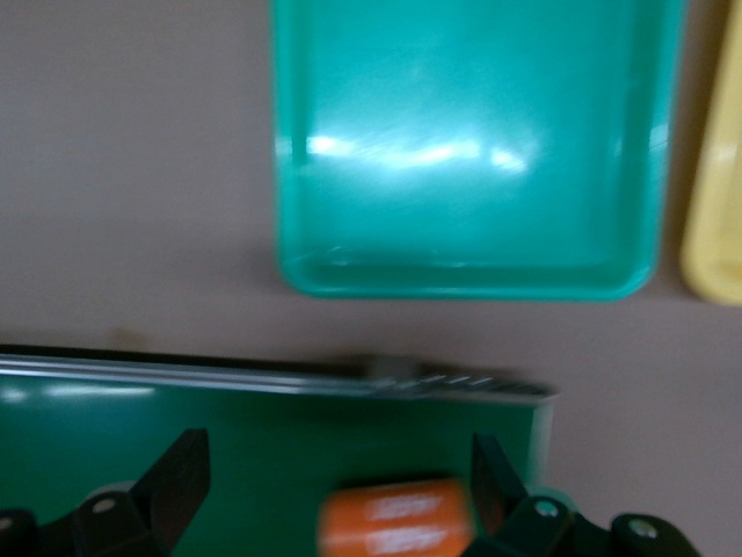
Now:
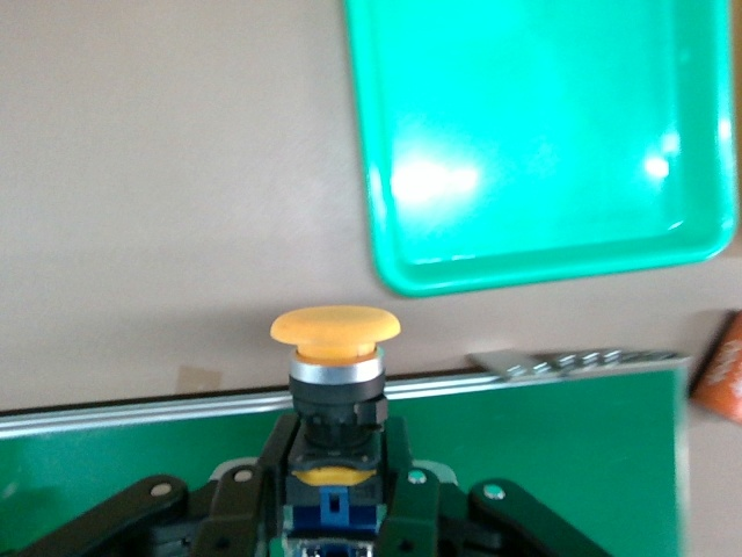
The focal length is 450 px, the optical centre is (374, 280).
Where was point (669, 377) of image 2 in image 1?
[528, 415]
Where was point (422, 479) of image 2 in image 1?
on the gripper
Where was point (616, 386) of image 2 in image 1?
[473, 413]
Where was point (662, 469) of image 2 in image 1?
hidden
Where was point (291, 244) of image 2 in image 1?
[215, 231]
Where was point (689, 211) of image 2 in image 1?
[614, 247]
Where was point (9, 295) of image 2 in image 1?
out of view
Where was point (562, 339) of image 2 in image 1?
[464, 354]
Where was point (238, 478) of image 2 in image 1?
on the gripper
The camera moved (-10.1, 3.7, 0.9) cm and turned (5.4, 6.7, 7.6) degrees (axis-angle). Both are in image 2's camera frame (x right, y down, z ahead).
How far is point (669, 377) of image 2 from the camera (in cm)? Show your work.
In image 1: (528, 415)
Lens distortion: small
With the camera's turn undone = (528, 415) rotated by (-5.4, -6.7, -7.6) degrees = (494, 439)
Parallax in x = 494 - 669 = -175 px
Pixels from centre = 494 - 374 = 120 px
Depth = (focal length * move right - pixels from centre * move ahead) / parallax = (450 * (-10.1) - 120 * 0.9) / (-175) = (-4545 - 108) / (-175) = -4653 / (-175) = 26.6 cm
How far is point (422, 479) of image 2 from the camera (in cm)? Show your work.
In image 1: it moves with the camera, so can't triangulate
Depth by eye ≈ 11.5 cm
